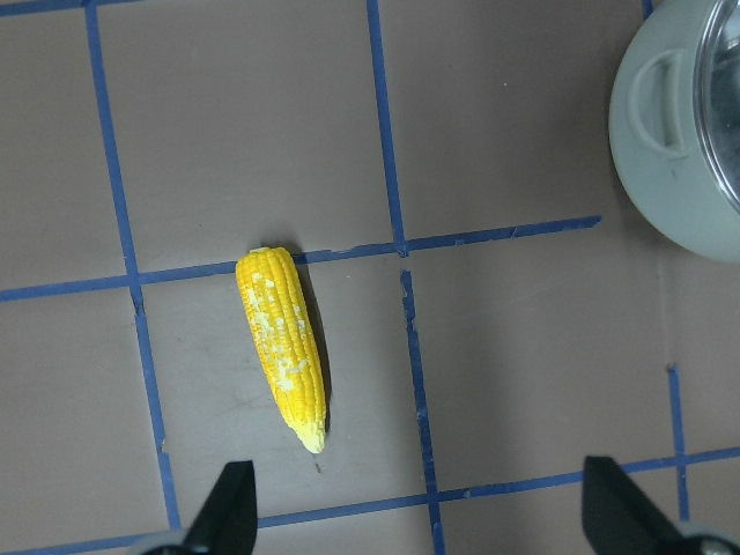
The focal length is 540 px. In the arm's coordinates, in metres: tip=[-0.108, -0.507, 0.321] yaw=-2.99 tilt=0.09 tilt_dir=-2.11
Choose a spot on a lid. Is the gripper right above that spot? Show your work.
Lid: at (718, 63)
Going straight down, the gripper lands at: (369, 327)
Error right in the picture ≈ 0.241 m
Error up in the picture ≈ 0.194 m
Picture right, in the arm's axes = (cos(yaw), sin(yaw)) = (cos(-2.99), sin(-2.99)) = (-0.989, -0.151)
Picture up, in the arm's axes = (-sin(yaw), cos(yaw)) = (0.151, -0.989)
Move = error right · picture right + error up · picture up = 0.241 · (-0.989, -0.151) + 0.194 · (0.151, -0.989) = (-0.209, -0.228) m
New position = tip + move = (-0.108, -0.507) + (-0.209, -0.228) = (-0.317, -0.735) m
Distance to move = √((-0.209)² + (-0.228)²) = 0.309 m
Lined up (within 0.02 m)? 0.309 ≥ 0.02, so no
